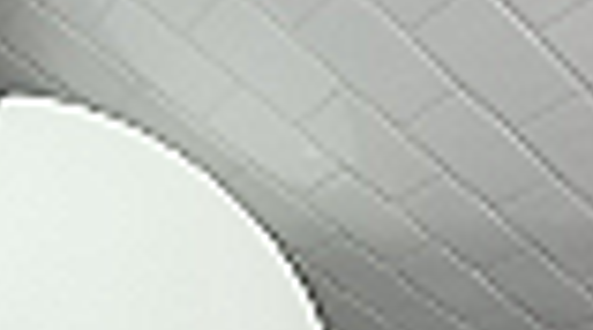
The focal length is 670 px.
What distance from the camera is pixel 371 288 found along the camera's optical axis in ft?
2.950

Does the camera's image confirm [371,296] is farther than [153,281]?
Yes

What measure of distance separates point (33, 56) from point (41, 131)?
122 mm

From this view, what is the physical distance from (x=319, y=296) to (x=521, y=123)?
0.369 m

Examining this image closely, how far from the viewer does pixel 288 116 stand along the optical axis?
72.8cm

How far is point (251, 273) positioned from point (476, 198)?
0.849 ft

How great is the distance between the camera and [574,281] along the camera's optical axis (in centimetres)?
83.1

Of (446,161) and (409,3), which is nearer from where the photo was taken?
(409,3)

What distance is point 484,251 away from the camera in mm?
818

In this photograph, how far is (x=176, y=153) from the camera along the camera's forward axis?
75.1cm

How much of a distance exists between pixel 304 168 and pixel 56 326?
1.099 ft

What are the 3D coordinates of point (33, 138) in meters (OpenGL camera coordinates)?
(-0.255, 0.027, -0.637)

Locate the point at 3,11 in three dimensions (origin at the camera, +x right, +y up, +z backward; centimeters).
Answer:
(-30.5, 16.1, -69.3)

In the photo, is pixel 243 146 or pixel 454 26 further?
pixel 243 146

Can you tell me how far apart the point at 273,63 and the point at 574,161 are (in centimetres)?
31.4

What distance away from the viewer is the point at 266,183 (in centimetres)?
80.0

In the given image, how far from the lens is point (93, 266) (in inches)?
24.11

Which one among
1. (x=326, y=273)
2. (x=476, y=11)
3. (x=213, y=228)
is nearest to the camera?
(x=476, y=11)

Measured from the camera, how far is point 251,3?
2.131ft

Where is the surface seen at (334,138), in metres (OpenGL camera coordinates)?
(0.038, 0.026, -0.741)

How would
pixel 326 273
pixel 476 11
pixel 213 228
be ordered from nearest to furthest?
1. pixel 476 11
2. pixel 213 228
3. pixel 326 273

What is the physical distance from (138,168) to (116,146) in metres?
0.033

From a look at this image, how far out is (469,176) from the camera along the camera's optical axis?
2.456 ft
